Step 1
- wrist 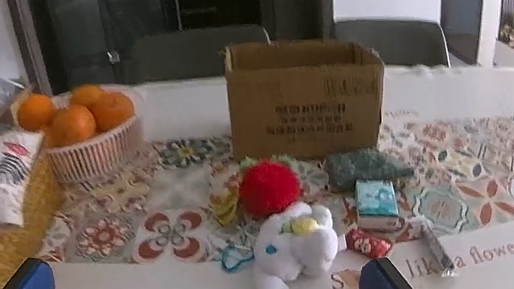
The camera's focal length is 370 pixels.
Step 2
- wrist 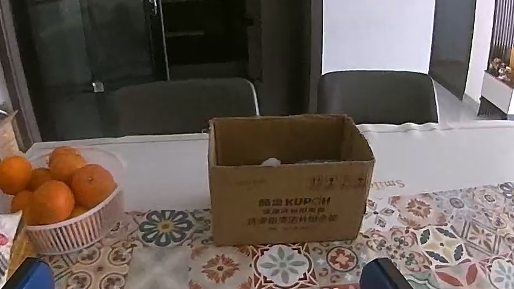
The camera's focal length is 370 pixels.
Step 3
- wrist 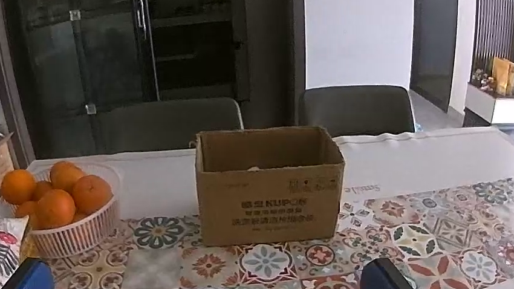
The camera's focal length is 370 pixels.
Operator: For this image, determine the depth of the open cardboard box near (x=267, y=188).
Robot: around 0.569 metres
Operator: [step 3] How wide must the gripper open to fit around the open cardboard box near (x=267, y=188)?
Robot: around 0.233 metres
